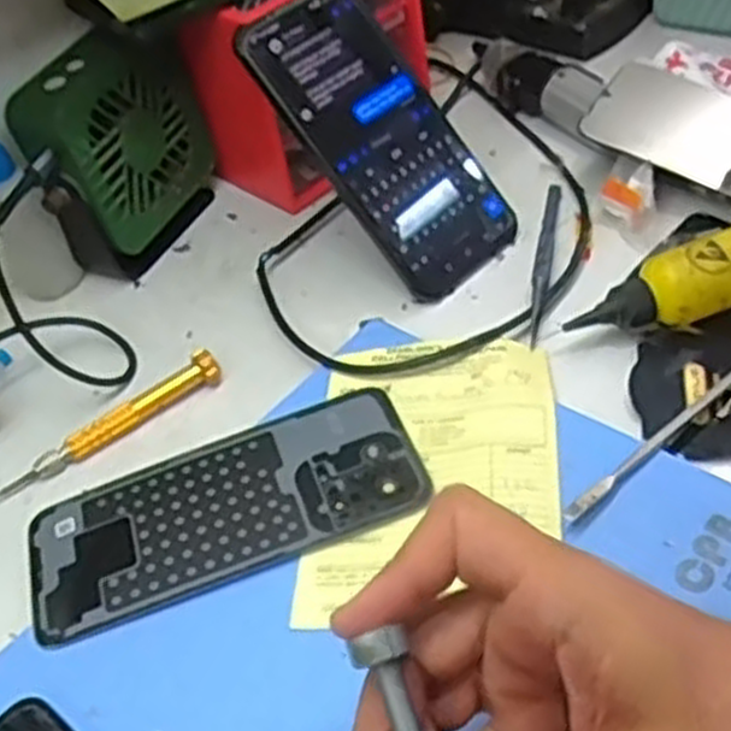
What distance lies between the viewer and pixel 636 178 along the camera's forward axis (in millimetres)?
504

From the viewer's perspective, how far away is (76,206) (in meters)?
0.513

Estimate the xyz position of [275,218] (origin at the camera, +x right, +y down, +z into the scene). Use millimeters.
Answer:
(-53, -87, 574)

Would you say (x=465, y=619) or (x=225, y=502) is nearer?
(x=465, y=619)

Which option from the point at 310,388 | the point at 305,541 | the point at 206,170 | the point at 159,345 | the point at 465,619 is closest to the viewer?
the point at 465,619

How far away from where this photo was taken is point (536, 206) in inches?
21.14

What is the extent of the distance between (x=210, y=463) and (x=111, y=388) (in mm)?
84

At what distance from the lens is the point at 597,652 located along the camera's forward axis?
0.250 meters

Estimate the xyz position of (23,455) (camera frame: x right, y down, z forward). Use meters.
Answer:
(-0.164, 0.043, 0.469)

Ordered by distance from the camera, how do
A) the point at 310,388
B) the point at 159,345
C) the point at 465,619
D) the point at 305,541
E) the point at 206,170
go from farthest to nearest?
the point at 206,170 > the point at 159,345 > the point at 310,388 > the point at 305,541 > the point at 465,619

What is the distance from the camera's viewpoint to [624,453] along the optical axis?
0.400 meters

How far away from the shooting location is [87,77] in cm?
50.6

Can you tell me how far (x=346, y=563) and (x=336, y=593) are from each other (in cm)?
1.3

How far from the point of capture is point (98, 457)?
18.07 inches

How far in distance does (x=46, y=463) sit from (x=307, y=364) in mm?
129

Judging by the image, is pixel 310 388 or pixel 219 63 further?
pixel 219 63

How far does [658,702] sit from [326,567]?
0.166 meters

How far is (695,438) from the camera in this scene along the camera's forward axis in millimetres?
409

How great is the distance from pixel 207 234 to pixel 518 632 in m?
0.371

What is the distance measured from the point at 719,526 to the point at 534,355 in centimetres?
12.4

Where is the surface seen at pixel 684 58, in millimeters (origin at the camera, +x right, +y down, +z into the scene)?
(190, -183, 572)

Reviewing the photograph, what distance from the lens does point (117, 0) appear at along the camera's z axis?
0.498 metres

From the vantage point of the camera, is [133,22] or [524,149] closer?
[133,22]
